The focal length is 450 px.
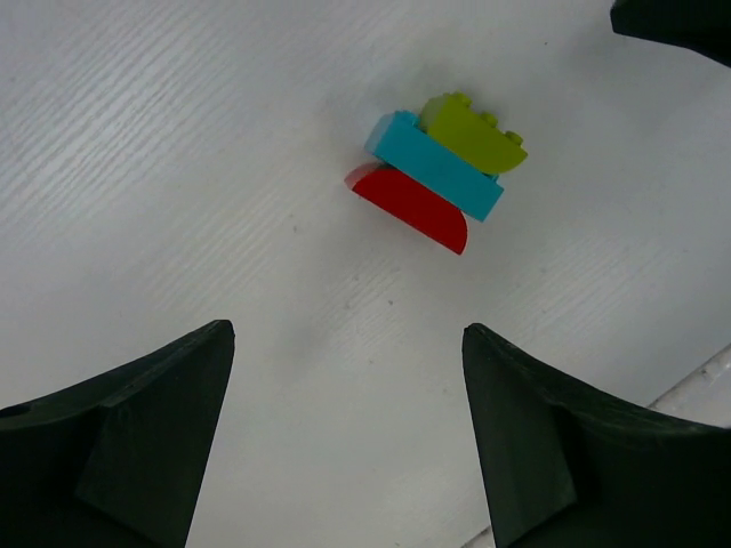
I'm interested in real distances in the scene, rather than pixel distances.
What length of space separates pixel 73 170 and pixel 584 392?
22.7cm

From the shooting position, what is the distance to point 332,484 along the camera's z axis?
0.965 feet

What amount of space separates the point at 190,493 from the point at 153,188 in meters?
0.152

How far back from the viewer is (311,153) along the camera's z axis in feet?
0.721

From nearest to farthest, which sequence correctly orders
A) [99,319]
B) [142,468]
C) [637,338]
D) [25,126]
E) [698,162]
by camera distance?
[142,468] → [25,126] → [99,319] → [698,162] → [637,338]

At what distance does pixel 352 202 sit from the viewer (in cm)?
23.1

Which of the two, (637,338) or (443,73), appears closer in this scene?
(443,73)

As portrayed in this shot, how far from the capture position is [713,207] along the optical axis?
0.264 meters

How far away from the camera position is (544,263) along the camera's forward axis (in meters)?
0.260

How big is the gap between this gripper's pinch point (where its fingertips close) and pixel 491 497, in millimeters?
65

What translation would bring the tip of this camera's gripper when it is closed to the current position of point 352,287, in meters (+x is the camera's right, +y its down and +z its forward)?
(0.001, -0.014, 0.098)

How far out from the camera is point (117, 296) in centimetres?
23.0

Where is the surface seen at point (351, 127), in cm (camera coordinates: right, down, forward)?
(-0.5, -7.5, 21.8)

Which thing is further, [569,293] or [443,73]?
[569,293]

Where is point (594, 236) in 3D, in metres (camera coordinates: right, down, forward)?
(0.137, -0.026, 0.259)

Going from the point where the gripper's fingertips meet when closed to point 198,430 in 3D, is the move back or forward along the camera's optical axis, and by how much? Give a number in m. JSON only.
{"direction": "back", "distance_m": 0.031}

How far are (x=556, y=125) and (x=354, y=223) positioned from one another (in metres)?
0.118

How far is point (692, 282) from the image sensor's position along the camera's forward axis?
0.923 ft

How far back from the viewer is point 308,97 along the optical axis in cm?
21.1

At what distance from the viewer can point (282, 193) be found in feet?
0.737

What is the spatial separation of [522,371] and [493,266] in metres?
0.164

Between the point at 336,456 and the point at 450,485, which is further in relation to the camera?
the point at 450,485

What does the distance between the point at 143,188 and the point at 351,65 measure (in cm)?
11.6

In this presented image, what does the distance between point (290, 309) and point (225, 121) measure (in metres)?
0.102

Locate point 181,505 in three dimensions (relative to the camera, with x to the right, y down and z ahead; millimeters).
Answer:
(-44, 55, 108)

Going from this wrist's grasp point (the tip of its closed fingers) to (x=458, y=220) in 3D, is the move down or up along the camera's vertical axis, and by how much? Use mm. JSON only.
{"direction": "up", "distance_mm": 45}

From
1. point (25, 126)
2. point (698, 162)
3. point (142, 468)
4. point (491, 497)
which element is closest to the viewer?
point (142, 468)
